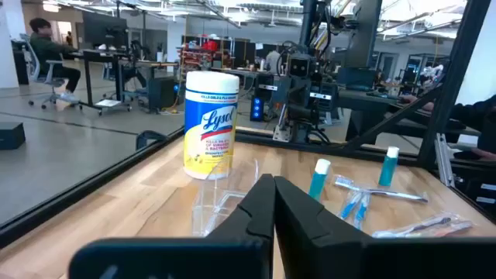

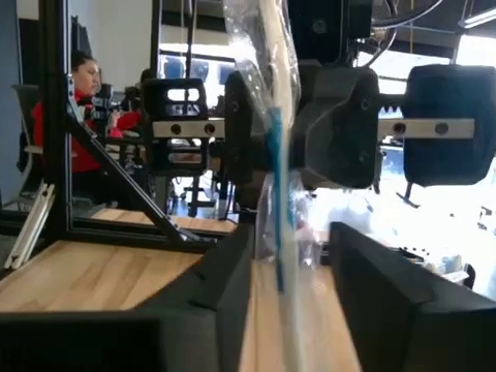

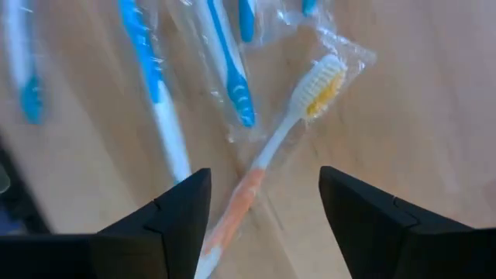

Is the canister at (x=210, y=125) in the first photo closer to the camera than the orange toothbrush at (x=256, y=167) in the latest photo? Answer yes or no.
no

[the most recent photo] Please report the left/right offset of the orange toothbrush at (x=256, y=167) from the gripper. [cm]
0.5 centimetres to the left

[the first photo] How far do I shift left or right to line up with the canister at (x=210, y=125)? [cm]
8.8 centimetres to the left

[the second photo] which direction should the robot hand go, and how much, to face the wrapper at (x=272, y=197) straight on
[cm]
0.8 centimetres to the left and 1.1 centimetres up

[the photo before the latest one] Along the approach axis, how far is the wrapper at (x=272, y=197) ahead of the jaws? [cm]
0.8 centimetres

